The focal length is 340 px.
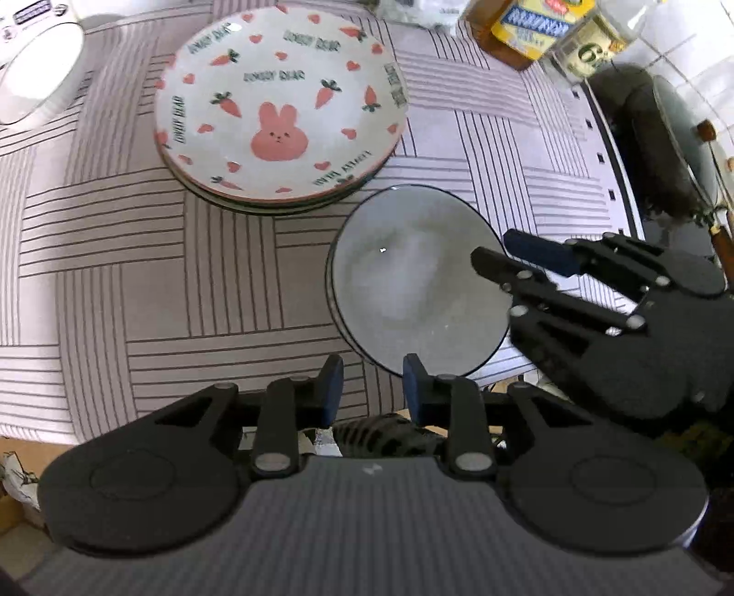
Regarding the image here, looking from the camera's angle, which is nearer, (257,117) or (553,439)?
(553,439)

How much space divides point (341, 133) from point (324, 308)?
5.67 inches

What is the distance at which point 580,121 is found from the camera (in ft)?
1.267

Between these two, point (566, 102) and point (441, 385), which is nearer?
point (441, 385)

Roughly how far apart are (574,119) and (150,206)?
533 millimetres

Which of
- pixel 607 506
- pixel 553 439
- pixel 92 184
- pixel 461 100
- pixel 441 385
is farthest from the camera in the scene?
pixel 461 100

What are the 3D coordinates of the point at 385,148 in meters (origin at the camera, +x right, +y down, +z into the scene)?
(0.010, -0.111, 0.238)

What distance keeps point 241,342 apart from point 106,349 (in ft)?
0.379

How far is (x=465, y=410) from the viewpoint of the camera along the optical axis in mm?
83

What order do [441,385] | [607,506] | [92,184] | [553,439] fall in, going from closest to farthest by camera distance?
[607,506]
[553,439]
[441,385]
[92,184]

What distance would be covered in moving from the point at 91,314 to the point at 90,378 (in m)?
0.051

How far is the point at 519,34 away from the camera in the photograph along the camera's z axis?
0.951ft

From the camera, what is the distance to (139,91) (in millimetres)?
231

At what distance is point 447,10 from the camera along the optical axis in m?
0.278

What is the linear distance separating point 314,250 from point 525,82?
0.373m

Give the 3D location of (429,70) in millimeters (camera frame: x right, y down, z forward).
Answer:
(65, -252, 316)

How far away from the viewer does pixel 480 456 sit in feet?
0.205

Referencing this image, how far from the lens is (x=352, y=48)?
244 millimetres

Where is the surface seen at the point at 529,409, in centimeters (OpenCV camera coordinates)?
(4.1, 2.9, 7.9)

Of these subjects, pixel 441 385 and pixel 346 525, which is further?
pixel 441 385

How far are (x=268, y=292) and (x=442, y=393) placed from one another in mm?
180

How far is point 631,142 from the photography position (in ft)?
1.359

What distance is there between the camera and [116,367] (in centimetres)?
20.3
